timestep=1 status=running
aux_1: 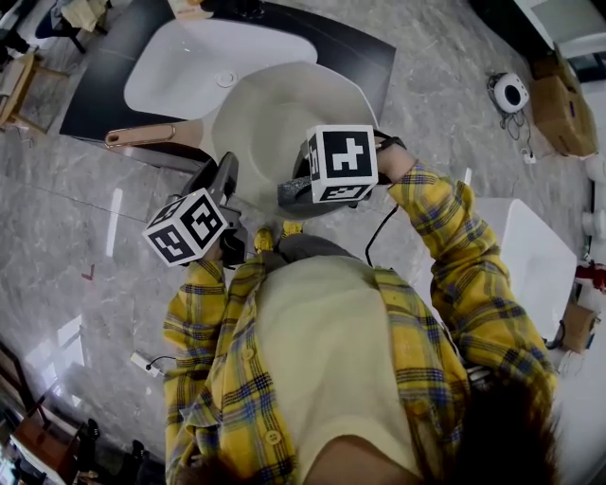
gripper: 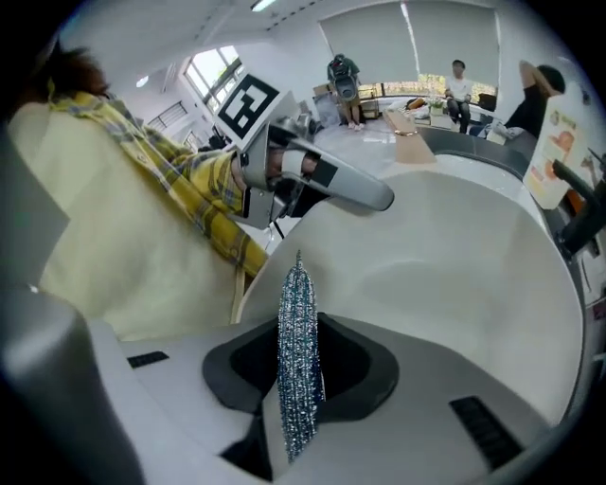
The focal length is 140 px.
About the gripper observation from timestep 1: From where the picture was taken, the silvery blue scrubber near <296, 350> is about 6.8 centimetres away.
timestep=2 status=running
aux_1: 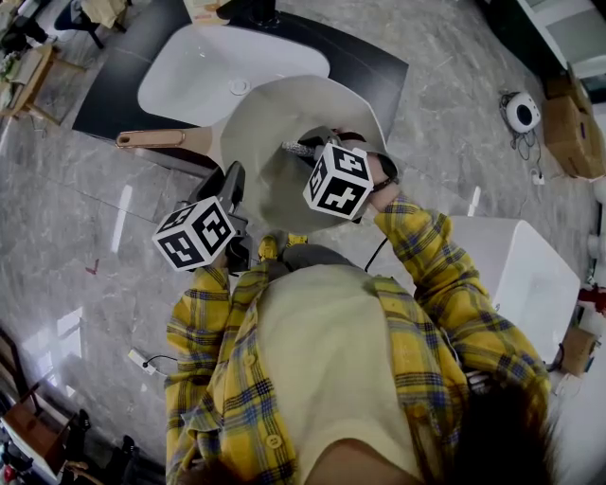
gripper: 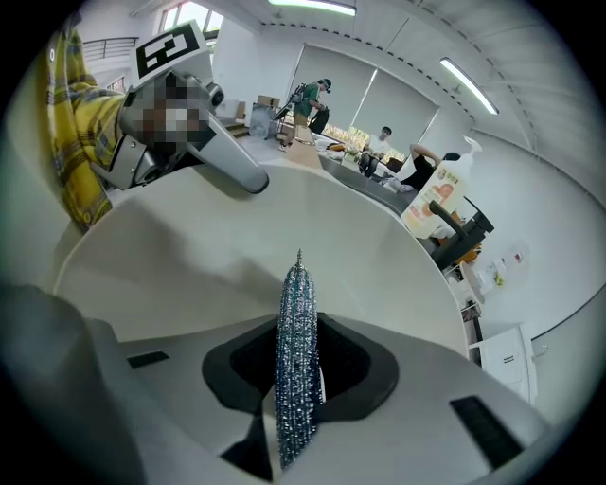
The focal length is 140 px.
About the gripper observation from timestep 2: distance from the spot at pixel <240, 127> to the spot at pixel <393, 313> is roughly 418.1 centimetres
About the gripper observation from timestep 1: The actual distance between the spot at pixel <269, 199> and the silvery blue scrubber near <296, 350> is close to 13.3 centimetres.
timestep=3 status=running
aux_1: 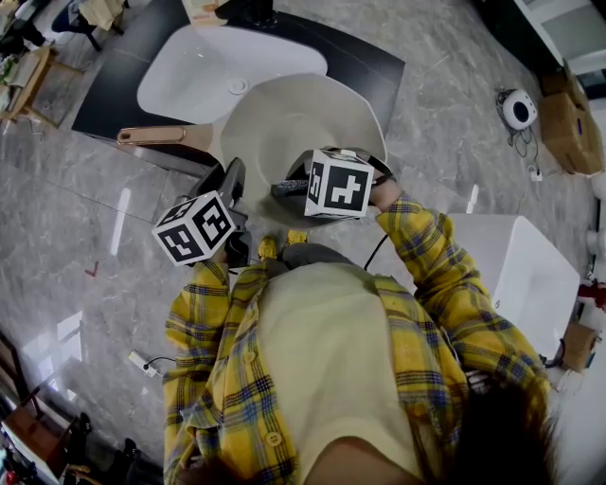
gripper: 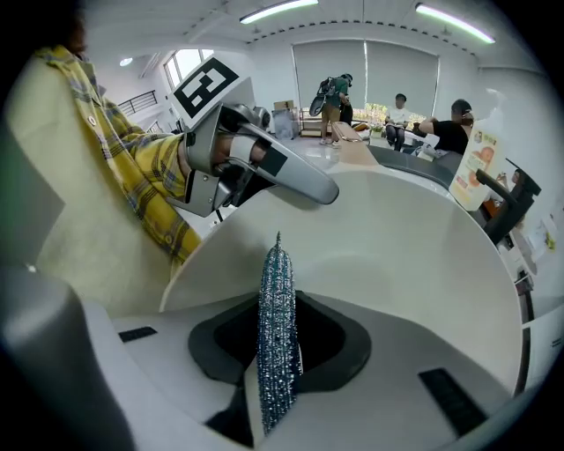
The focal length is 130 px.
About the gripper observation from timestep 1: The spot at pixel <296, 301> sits 8.9 centimetres from the camera.
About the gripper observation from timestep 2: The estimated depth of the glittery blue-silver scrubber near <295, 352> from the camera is 6.8 centimetres.
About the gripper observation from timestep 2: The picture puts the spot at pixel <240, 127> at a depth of 272.3 centimetres.
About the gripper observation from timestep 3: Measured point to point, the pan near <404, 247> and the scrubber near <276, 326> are 17.0 centimetres apart.
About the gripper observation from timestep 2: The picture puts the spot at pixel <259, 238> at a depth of 16.1 centimetres.
